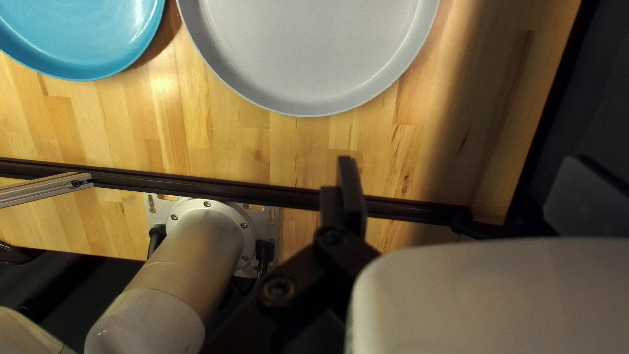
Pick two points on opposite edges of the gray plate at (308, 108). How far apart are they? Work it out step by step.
Real span ≈ 21.4 cm
Edge pixels: (203, 58), (414, 58)
Span in pixels = 414 - 203 = 211 px
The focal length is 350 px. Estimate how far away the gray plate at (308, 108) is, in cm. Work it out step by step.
Depth = focal length × real span / span in pixels = 350 × 21.4 / 211 = 35.5 cm
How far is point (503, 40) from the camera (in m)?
0.342
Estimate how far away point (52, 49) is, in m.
0.394
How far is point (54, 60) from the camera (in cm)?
39.6
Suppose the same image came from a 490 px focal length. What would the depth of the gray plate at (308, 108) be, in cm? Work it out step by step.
Depth = focal length × real span / span in pixels = 490 × 21.4 / 211 = 49.7 cm
